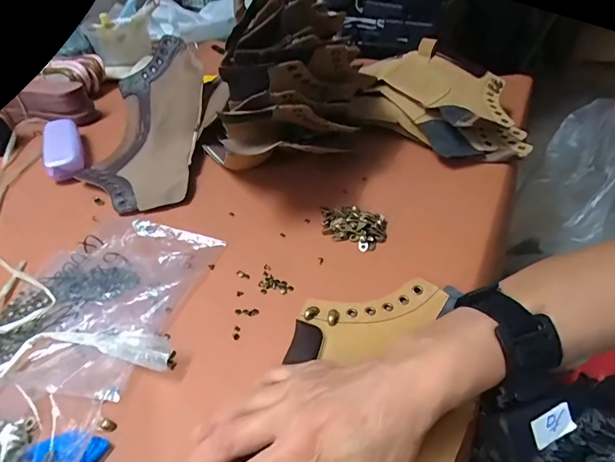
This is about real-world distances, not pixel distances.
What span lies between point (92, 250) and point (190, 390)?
0.205 meters

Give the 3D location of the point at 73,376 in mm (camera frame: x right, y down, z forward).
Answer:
(-182, 113, 308)

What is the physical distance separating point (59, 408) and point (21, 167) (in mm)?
389

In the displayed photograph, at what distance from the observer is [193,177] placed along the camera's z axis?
49.8 cm

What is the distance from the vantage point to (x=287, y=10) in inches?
15.89

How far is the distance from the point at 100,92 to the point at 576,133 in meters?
0.849

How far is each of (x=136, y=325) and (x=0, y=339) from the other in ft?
0.383

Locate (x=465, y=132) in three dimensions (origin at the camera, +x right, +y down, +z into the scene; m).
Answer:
(0.185, -0.115, 0.462)

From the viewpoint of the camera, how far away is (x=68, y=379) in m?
0.306

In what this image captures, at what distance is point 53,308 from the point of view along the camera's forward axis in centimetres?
36.4

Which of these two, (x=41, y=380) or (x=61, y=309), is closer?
(x=41, y=380)

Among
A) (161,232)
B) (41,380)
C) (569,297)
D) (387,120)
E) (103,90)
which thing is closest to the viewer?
(569,297)

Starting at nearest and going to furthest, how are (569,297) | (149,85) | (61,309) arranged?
(569,297) < (61,309) < (149,85)

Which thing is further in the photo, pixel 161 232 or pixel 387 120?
pixel 387 120

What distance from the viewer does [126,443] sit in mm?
279

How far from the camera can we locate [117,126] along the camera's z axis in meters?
0.612

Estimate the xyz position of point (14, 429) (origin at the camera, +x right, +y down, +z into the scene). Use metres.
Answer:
(-0.208, 0.141, 0.281)

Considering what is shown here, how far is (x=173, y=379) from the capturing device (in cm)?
31.2

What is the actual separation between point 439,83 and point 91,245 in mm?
480

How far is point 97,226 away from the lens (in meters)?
0.449

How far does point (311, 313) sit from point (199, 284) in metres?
0.117

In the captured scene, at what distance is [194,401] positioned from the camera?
0.976 feet

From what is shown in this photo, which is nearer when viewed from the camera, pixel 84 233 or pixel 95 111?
pixel 84 233
